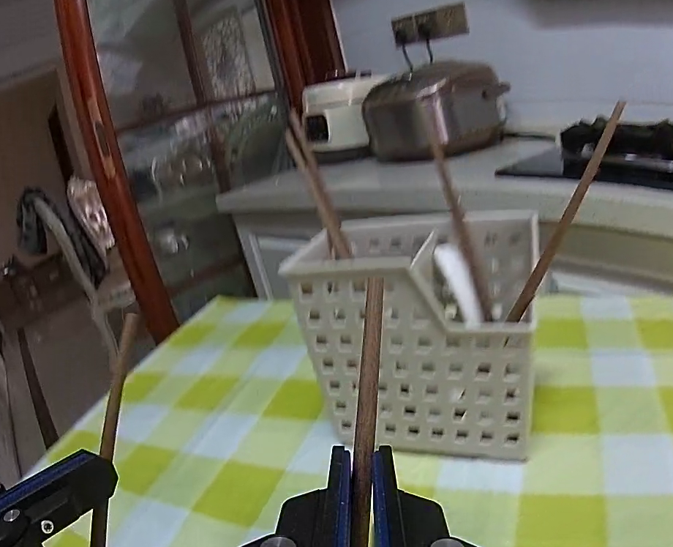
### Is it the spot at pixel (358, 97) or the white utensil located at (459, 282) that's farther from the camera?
the spot at pixel (358, 97)

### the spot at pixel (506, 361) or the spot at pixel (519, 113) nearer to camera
the spot at pixel (506, 361)

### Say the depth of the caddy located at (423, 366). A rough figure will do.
approximately 0.26 m

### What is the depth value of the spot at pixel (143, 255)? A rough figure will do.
approximately 1.17 m

